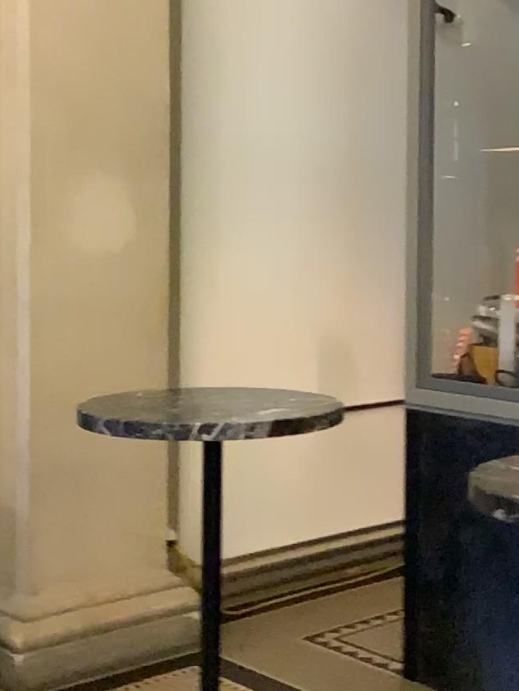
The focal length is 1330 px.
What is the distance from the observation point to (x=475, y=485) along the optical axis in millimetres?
2290

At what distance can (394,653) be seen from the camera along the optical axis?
4.73m

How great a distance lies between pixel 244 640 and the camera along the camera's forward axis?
193 inches

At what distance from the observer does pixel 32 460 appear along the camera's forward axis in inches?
180

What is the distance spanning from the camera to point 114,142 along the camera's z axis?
15.3 feet

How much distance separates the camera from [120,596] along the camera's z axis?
4.77m

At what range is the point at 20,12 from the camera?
14.4ft

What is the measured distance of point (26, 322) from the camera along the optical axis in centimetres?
450
